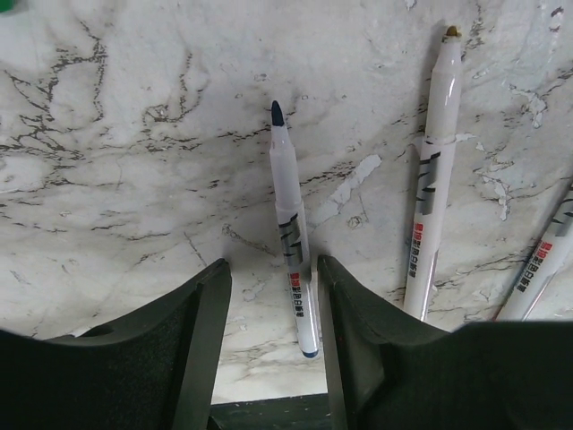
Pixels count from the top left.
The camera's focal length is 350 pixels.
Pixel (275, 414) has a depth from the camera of 253 mm.
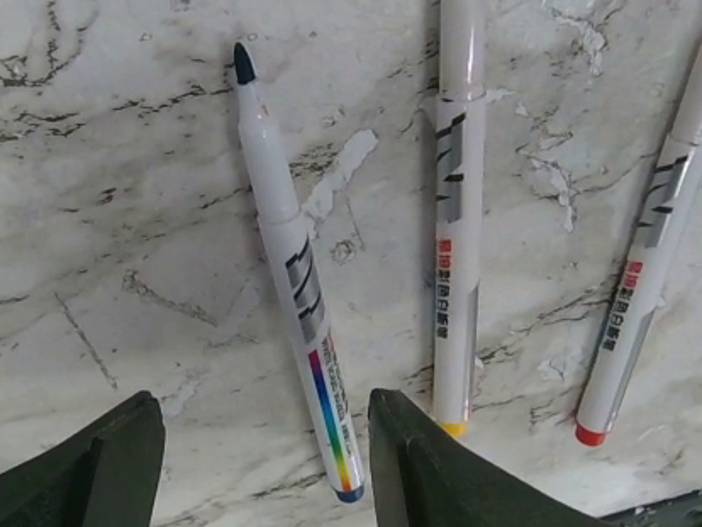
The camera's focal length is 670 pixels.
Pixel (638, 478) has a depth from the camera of 245 mm.
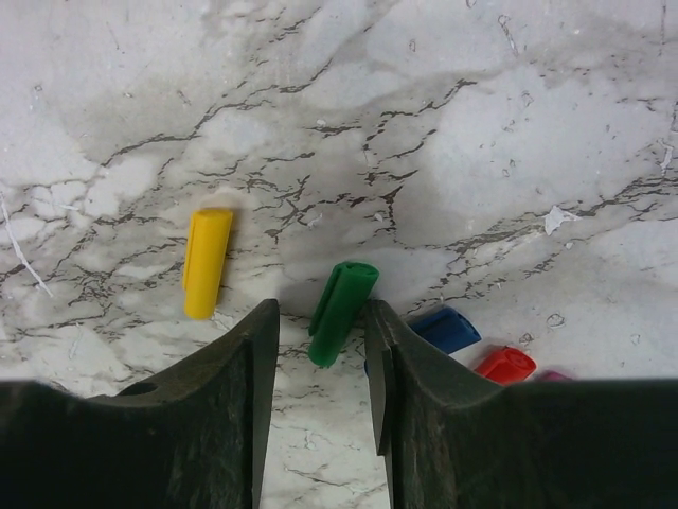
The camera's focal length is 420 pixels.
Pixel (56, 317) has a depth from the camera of 170 mm.
